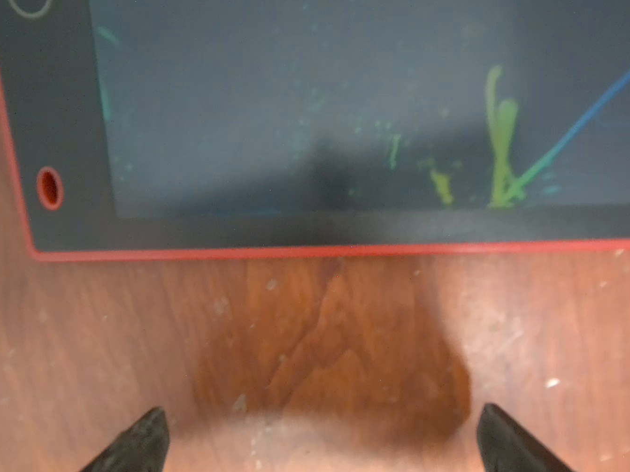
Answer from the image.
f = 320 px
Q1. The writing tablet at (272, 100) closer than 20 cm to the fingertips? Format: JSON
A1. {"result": true}

